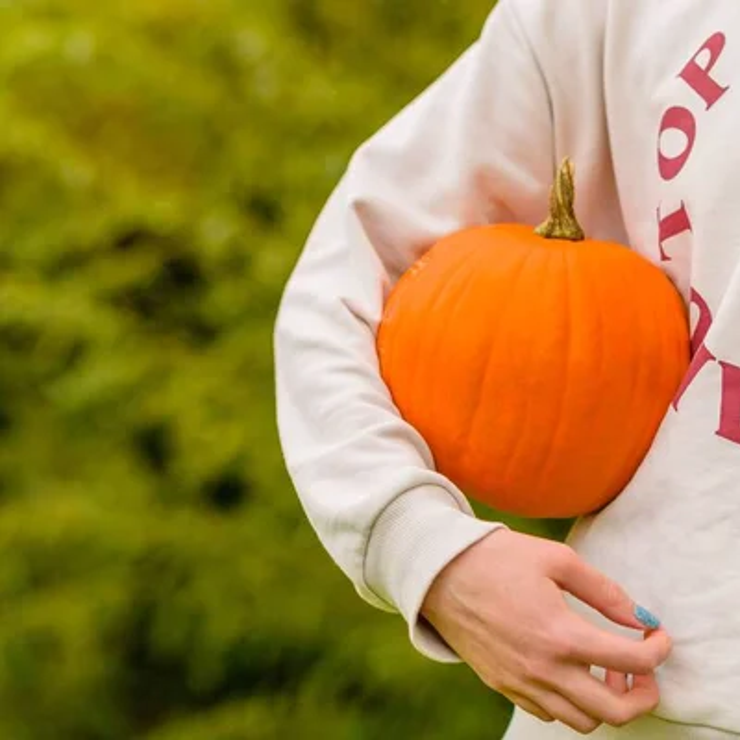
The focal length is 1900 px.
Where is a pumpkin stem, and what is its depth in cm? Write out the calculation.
Location: (563, 208)
Edge pixels: (561, 237), (565, 160)
Apparent size = sqrt((565 - 561)^2 + (237 - 160)^2) = 77 px
True size: about 5.1 cm
Depth = focal length * true size / apparent size = 1900 * 5.1 / 77 = 125.8 cm
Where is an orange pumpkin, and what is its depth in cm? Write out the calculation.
Location: (533, 361)
Edge pixels: (456, 235), (615, 494)
Apparent size = sqrt((615 - 456)^2 + (494 - 235)^2) = 304 px
True size: about 19.1 cm
Depth = focal length * true size / apparent size = 1900 * 19.1 / 304 = 119.4 cm
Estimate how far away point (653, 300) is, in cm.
120.5
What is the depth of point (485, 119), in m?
1.277
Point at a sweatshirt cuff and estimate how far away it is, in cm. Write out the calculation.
Location: (419, 557)
Edge pixels: (417, 650), (433, 485)
Apparent size = sqrt((433 - 417)^2 + (650 - 485)^2) = 166 px
True size: about 9.8 cm
Depth = focal length * true size / apparent size = 1900 * 9.8 / 166 = 112.2 cm
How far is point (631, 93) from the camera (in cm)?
122.9
